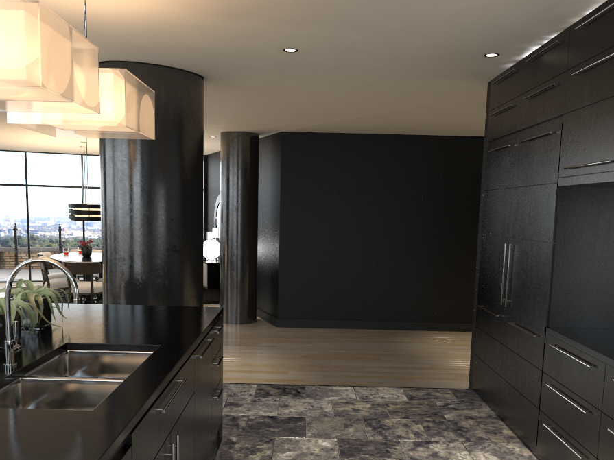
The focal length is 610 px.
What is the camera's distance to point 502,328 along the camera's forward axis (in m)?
4.29

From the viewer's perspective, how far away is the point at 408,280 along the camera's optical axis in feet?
28.1

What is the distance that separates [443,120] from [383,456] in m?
4.60

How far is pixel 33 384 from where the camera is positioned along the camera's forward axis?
221cm

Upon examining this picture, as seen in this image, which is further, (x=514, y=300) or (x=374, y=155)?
(x=374, y=155)

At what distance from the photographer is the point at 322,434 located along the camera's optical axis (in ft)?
12.6

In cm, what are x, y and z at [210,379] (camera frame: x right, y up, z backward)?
(-52, -82, -324)

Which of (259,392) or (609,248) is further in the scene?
(259,392)

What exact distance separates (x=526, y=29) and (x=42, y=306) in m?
3.03

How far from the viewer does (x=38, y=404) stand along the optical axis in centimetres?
221

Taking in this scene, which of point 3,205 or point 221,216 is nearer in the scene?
point 221,216

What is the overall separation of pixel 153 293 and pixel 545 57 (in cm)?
320

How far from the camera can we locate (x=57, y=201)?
13.0 metres

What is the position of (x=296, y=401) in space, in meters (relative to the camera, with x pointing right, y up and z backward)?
(-0.08, -1.31, -4.54)

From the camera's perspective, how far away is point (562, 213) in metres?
3.51

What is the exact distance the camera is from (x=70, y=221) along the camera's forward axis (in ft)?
43.0

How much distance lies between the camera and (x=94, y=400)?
87.1 inches

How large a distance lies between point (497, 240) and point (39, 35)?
3486mm

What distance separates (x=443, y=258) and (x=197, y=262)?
451cm

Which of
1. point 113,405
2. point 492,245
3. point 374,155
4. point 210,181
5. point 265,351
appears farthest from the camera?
point 210,181

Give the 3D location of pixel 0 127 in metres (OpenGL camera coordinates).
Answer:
(-4.40, 1.46, -8.84)

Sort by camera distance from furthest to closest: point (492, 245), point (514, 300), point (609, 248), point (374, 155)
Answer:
point (374, 155)
point (492, 245)
point (514, 300)
point (609, 248)

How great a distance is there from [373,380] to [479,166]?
3.88m
